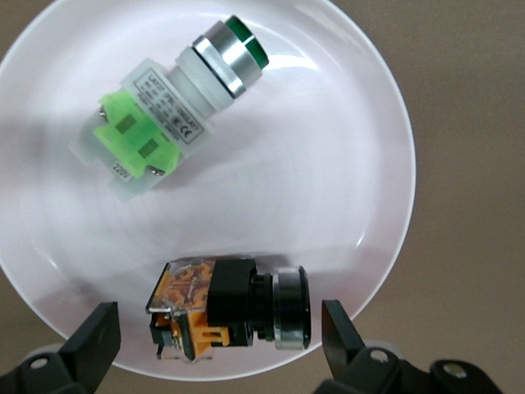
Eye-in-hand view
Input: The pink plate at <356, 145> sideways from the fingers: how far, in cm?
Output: Should be 6.3 cm to the right.
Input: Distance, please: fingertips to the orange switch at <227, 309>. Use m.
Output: I estimate 0.025 m.
